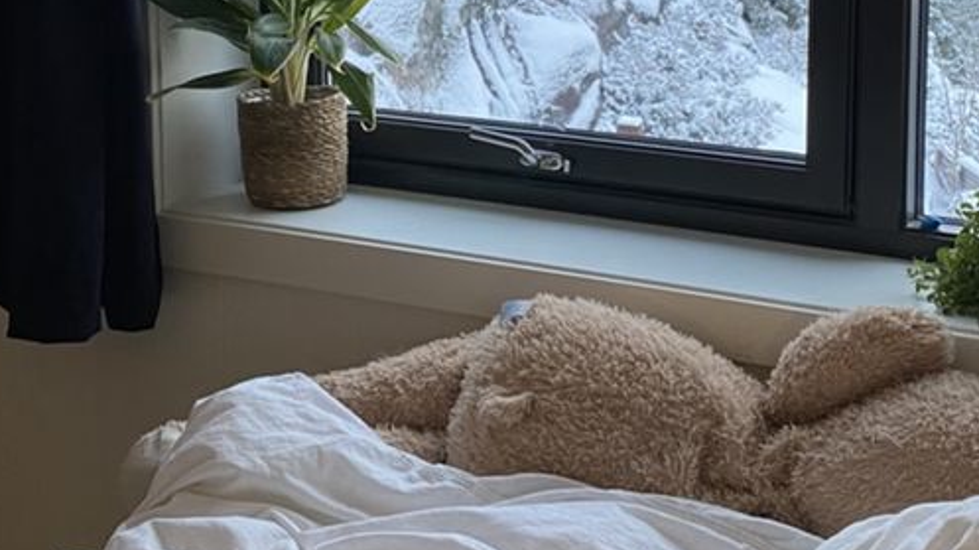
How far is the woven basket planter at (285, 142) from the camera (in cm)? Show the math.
Edges: (315, 88), (314, 210)
Actual size ≈ 16.3 cm
Apparent size = sqrt((315 - 314)^2 + (210 - 88)^2) = 122 px
Focal length ≈ 1820 px
Depth = focal length * actual size / apparent size = 1820 * 16.3 / 122 = 243.2 cm
